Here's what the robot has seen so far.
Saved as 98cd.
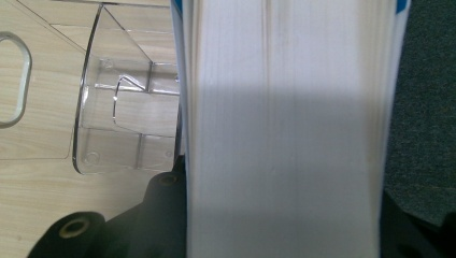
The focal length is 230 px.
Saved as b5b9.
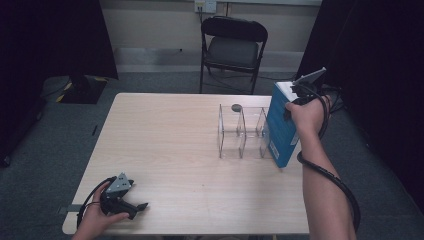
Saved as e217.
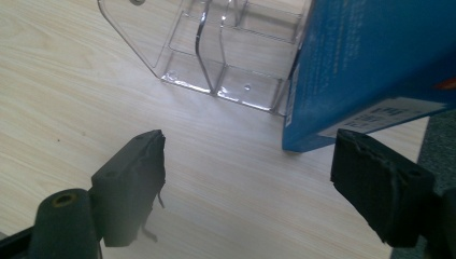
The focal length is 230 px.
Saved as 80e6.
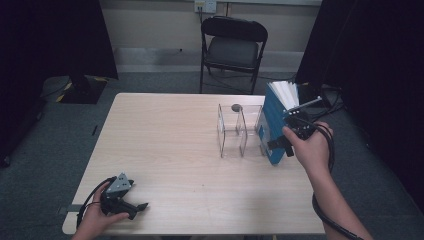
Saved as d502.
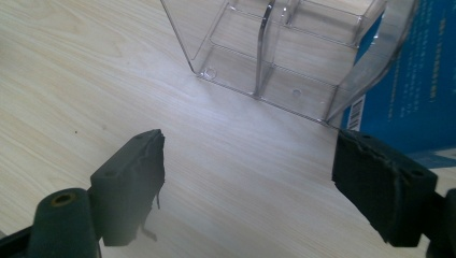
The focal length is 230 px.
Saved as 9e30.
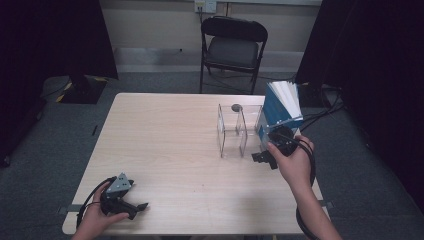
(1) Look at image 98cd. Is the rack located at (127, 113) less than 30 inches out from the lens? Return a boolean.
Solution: True
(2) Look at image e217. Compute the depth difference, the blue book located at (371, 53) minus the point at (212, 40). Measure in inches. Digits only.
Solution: -4.9
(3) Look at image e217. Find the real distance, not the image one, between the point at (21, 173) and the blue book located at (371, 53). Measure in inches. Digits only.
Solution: 15.9
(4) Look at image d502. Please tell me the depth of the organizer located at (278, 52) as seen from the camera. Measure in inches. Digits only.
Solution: 10.8
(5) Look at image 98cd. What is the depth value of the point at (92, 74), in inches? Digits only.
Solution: 12.3
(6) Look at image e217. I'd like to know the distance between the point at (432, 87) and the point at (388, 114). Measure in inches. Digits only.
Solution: 1.3
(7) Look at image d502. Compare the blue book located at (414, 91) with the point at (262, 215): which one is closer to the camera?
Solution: blue book located at (414, 91)
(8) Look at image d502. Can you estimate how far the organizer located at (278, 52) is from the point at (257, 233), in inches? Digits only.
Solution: 7.9
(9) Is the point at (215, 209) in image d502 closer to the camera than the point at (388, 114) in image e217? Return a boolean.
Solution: False
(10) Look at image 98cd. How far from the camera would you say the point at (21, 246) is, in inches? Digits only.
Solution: 11.5
